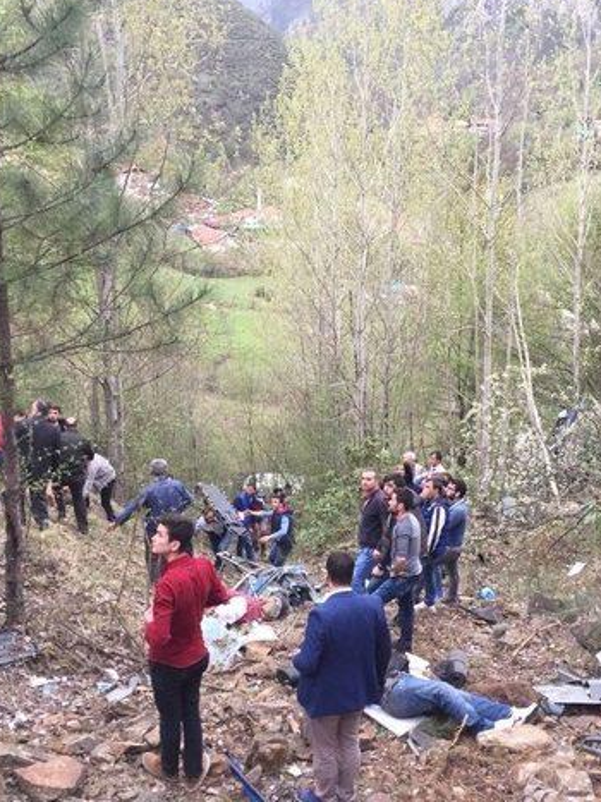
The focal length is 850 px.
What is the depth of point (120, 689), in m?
7.207
